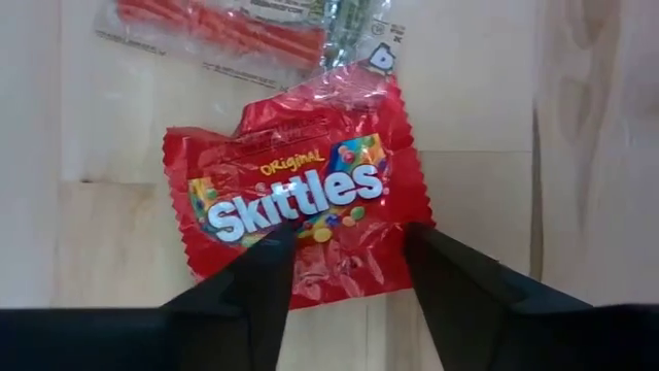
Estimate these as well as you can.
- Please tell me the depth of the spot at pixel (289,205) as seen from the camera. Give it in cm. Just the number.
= 9.5
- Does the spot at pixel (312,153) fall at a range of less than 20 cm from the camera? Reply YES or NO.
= YES
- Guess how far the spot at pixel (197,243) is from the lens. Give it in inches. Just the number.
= 3.8
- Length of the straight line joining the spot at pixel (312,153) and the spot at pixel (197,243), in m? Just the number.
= 0.042
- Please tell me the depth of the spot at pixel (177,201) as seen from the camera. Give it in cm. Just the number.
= 9.7
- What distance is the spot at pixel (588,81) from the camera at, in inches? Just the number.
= 3.9
